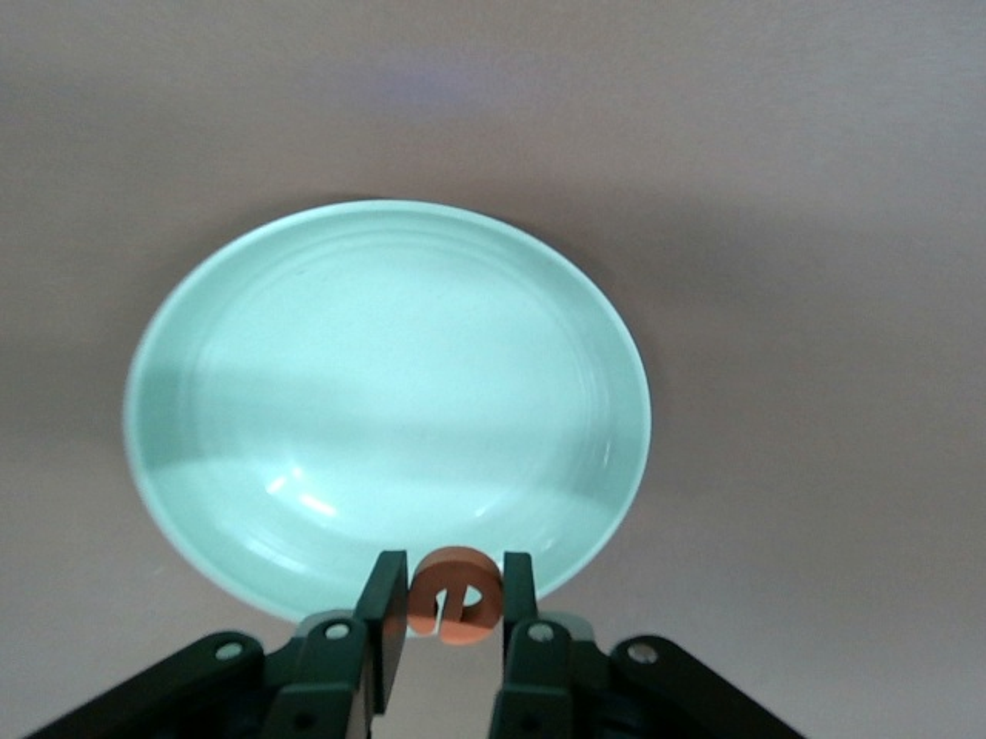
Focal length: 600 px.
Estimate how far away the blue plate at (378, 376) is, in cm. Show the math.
Real span ≈ 19.3 cm
Edges: (126, 431), (644, 379)
Apparent span = sqrt((644 - 126)^2 + (431 - 379)^2) = 521 px
Distance from the camera = focal length * real span / apparent span = 600 * 19.3 / 521 = 22.2 cm
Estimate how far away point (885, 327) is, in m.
0.254
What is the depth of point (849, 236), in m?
0.234
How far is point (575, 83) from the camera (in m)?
0.202
